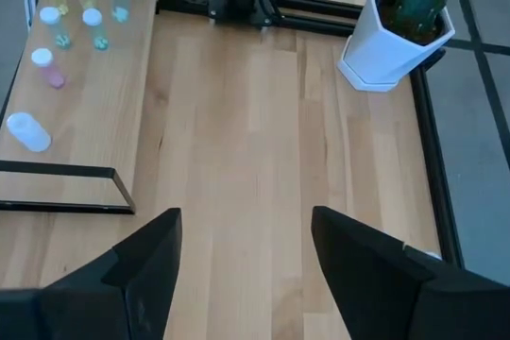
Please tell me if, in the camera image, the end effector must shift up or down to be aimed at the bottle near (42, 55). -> up
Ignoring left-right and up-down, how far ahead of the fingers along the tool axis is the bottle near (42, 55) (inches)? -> around 13.7in
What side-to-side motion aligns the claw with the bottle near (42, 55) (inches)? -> left 10.2in
